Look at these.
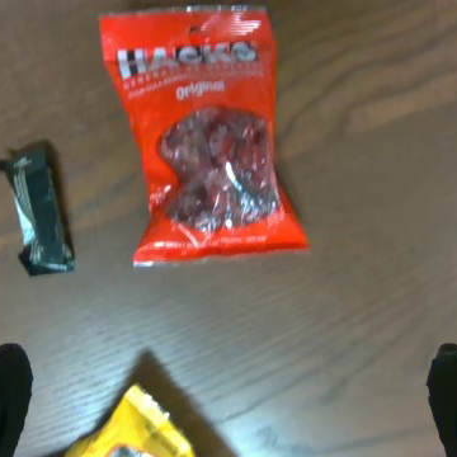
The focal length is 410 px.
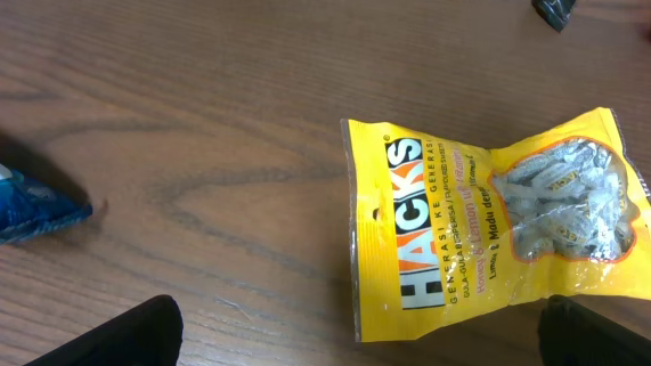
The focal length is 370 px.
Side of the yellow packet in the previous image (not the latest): left.
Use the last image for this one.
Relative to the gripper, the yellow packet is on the right.
